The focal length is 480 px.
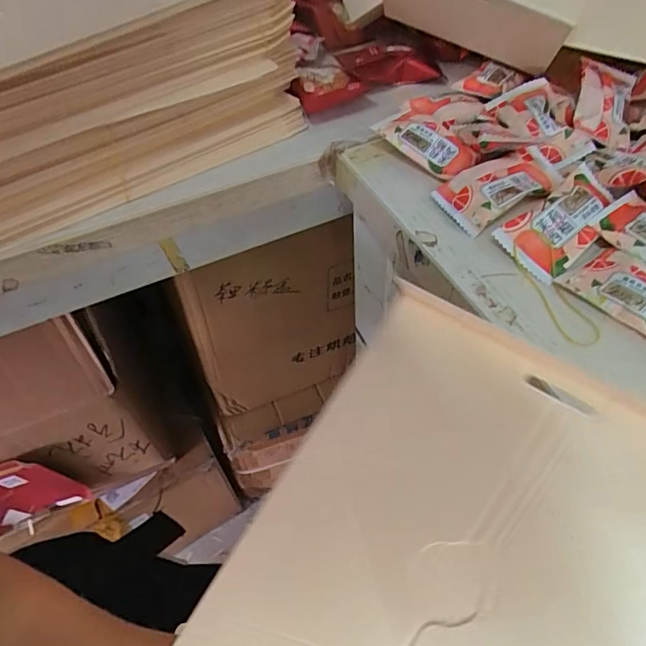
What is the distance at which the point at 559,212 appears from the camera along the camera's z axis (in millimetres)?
258

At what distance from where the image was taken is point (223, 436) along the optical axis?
716 millimetres

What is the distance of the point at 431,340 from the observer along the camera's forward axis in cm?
17.7

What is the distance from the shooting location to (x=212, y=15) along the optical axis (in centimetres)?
28.1

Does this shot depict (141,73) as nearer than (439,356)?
No

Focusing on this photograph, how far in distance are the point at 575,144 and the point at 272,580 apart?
0.946ft

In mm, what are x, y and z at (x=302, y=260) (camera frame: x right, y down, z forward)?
(-23, -68, 523)

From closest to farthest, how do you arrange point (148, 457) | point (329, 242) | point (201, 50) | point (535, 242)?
point (535, 242), point (201, 50), point (329, 242), point (148, 457)

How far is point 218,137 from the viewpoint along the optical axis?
322 millimetres

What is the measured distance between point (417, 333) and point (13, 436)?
495 millimetres

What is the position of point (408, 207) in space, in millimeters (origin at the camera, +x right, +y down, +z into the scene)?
(51, -68, 287)

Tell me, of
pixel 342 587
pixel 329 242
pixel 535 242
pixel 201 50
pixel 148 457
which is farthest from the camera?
pixel 148 457

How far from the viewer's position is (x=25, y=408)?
0.494 m

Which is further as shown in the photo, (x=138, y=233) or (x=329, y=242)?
(x=329, y=242)

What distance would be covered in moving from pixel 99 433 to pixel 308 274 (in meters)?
0.303

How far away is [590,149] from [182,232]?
261 mm

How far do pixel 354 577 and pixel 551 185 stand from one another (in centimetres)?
23.5

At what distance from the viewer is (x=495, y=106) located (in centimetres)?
32.7

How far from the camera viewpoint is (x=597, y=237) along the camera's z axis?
0.255m

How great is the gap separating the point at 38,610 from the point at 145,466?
478 mm

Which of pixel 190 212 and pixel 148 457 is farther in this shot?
pixel 148 457

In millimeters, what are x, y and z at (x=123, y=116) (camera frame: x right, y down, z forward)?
(-115, -119, 279)

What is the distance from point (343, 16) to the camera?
0.430 m
